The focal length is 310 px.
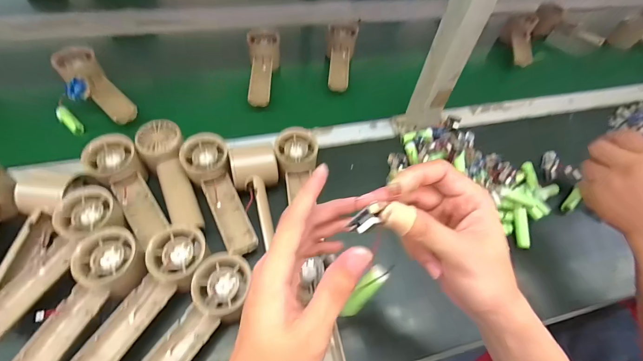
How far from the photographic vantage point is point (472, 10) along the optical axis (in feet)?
1.181

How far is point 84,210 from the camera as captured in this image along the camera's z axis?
1.130 feet

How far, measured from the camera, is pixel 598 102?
1.999 feet

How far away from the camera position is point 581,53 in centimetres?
74.7

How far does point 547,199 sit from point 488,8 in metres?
0.269

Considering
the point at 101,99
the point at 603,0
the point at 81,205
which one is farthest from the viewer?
the point at 603,0

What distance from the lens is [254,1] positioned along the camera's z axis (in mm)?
819

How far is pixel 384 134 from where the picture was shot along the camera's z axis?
0.498 meters

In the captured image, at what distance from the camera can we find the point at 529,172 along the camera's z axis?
1.546 feet

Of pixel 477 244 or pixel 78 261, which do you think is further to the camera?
pixel 78 261

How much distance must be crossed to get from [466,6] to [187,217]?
1.331 ft

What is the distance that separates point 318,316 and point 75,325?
0.279 metres

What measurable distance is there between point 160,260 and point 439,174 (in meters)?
0.281

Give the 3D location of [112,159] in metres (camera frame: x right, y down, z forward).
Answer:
(-0.257, -0.026, 0.383)

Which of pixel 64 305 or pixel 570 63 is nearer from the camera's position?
pixel 64 305

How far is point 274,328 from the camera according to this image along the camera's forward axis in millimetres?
181

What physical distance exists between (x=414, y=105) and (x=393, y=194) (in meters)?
0.322

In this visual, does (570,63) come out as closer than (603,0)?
Yes

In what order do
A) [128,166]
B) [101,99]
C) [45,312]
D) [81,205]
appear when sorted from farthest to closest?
1. [101,99]
2. [128,166]
3. [81,205]
4. [45,312]

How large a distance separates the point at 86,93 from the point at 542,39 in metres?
0.982

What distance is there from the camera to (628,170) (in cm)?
33.0

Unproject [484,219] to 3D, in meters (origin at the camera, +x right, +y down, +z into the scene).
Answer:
(0.112, 0.027, 0.214)

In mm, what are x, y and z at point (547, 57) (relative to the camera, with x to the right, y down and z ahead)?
(580, -315, 800)
